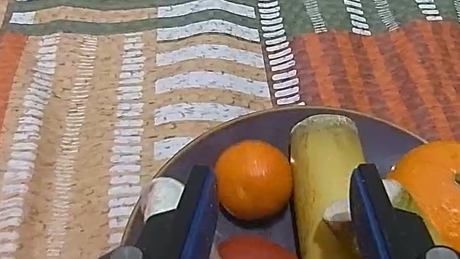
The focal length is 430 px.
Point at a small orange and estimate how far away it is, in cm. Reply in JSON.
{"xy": [252, 171], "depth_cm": 18.7}
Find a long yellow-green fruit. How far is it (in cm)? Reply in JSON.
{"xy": [325, 148], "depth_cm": 19.7}
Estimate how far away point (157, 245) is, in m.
0.08
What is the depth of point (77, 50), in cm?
26.4
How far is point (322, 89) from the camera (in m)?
0.27
